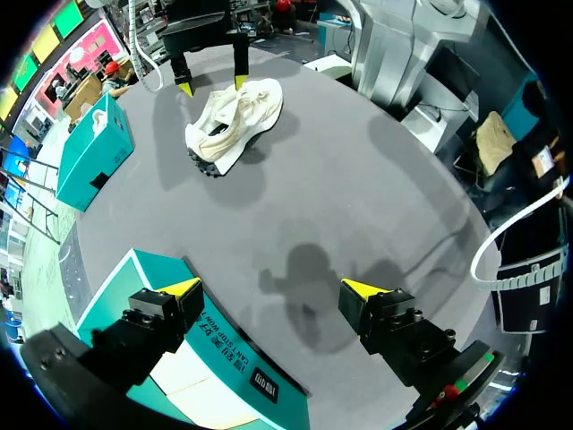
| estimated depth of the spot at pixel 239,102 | 30.0 cm |
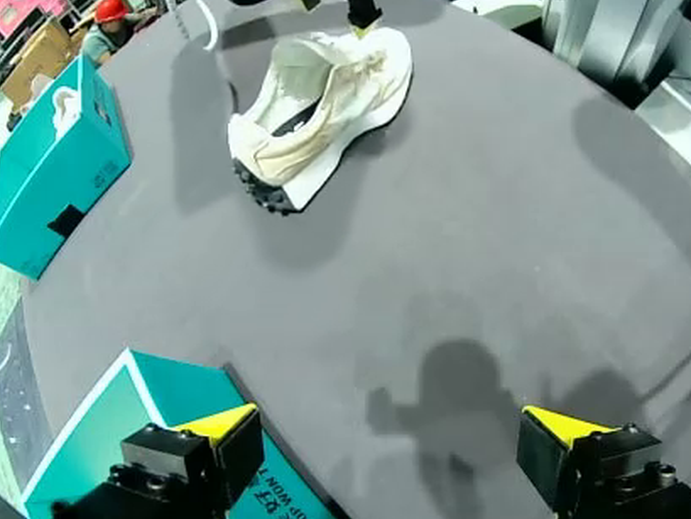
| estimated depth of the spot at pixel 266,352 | 34.4 cm |
